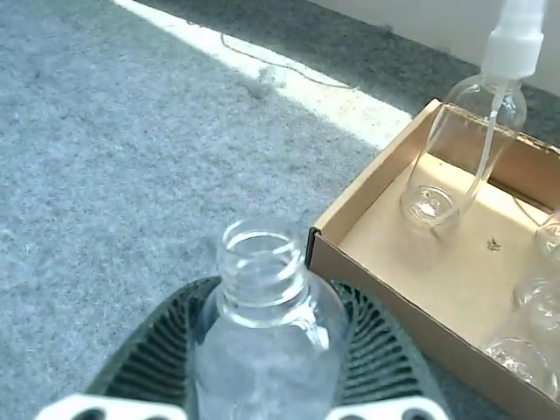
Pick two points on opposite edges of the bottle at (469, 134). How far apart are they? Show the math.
Real size ≈ 13.2 cm
Opposite edges: (415, 222), (542, 18)
Size in the image = √((542 - 415)² + (222 - 18)²) = 240 px
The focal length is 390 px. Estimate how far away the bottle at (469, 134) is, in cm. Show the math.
Depth = focal length · real size / size in the image = 390 · 13.2 / 240 = 21.4 cm
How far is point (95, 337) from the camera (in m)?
0.206
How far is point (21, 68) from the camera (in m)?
0.350
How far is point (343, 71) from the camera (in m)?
0.369
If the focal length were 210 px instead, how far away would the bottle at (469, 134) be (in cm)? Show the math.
Depth = focal length · real size / size in the image = 210 · 13.2 / 240 = 11.6 cm
